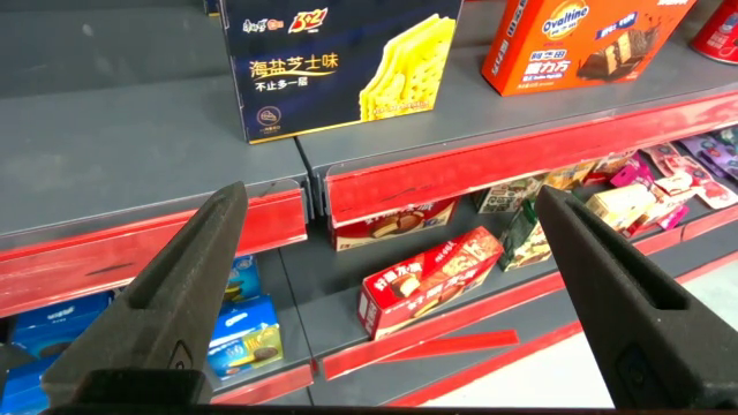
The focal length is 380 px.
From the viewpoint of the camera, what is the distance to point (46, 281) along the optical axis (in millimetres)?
221

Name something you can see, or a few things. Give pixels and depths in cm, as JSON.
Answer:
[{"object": "dark biscuit box", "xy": [334, 58], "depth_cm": 24.7}]

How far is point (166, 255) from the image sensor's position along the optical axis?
0.087m

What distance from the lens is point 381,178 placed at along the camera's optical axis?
273mm

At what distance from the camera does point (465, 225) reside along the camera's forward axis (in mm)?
759

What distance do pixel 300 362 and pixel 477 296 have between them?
310mm

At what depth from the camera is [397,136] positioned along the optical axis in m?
0.290

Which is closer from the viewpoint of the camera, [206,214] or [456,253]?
[206,214]

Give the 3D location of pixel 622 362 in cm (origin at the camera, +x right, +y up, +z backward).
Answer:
(5.6, -3.4, -8.2)

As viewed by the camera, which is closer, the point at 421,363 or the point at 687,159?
the point at 687,159

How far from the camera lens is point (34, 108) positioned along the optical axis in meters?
0.284

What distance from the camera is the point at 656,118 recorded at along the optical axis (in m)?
0.358

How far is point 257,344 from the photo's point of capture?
0.505 metres

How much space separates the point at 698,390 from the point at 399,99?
25.9 cm

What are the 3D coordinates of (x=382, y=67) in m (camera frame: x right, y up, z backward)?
(0.011, 0.099, -0.266)

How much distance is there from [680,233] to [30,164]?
40.23 inches

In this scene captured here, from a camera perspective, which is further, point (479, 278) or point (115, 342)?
point (479, 278)

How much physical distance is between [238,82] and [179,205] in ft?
0.283
